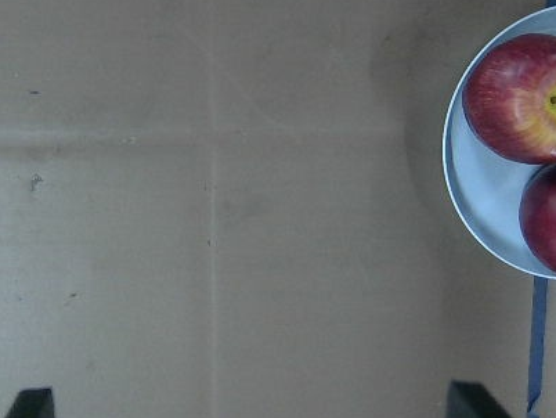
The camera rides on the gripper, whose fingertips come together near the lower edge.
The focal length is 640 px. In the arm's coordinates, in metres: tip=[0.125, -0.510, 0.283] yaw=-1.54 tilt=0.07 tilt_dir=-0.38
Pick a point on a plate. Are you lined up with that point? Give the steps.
Plate: pixel (487, 183)
Spot straight below the gripper: (208, 240)
Error right in the image ~ 0.188 m
Error up in the image ~ 0.035 m
Image right, in the arm's axes = (cos(yaw), sin(yaw)) = (cos(-1.54), sin(-1.54)) = (0.031, -1.000)
Image up, in the arm's axes = (-sin(yaw), cos(yaw)) = (1.000, 0.031)
Move = error right * image right + error up * image up = 0.188 * (0.031, -1.000) + 0.035 * (1.000, 0.031) = (0.041, -0.187) m
New position = tip + move = (0.125, -0.510) + (0.041, -0.187) = (0.166, -0.697) m
Distance to move = sqrt(0.041**2 + (-0.187)**2) = 0.191 m
Lined up (within 0.02 m)? 0.191 >= 0.02, so no
